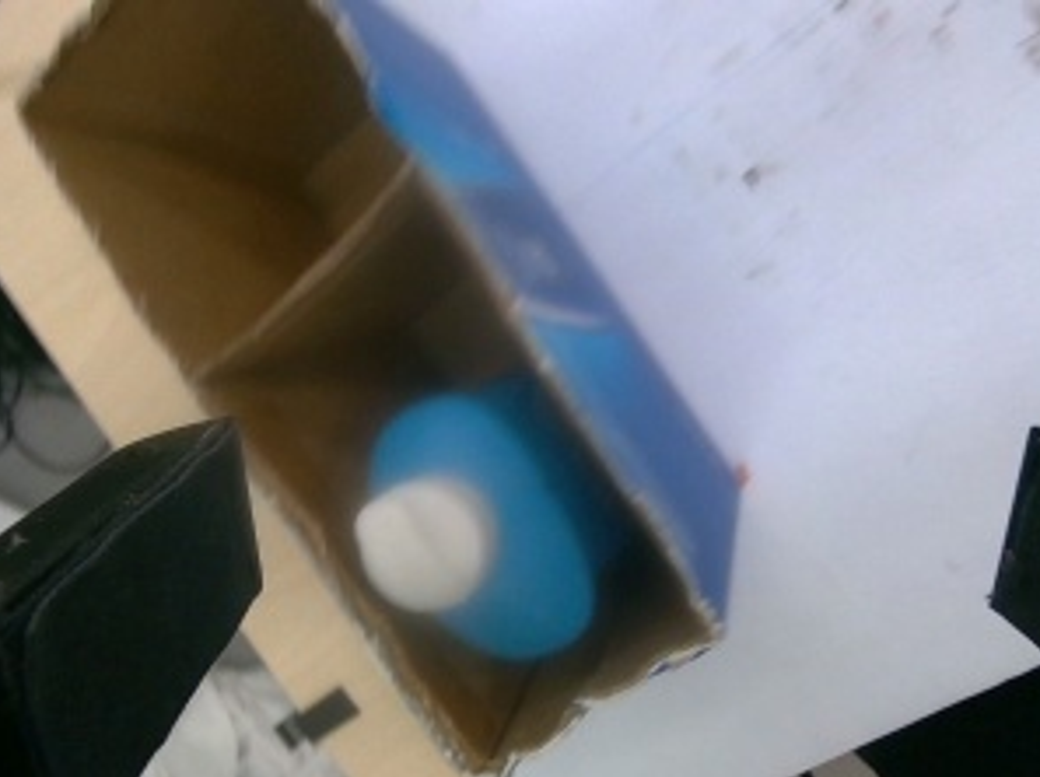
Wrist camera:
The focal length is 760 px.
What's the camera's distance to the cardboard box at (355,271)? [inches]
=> The cardboard box at (355,271) sits about 8.9 in away.
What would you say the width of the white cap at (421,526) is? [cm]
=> That'd be about 3.3 cm.
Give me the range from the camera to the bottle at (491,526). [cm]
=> Close to 19.4 cm.
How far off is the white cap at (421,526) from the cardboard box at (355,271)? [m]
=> 0.086 m or so.
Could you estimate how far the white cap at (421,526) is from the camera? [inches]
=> Roughly 7.2 in from the viewpoint.
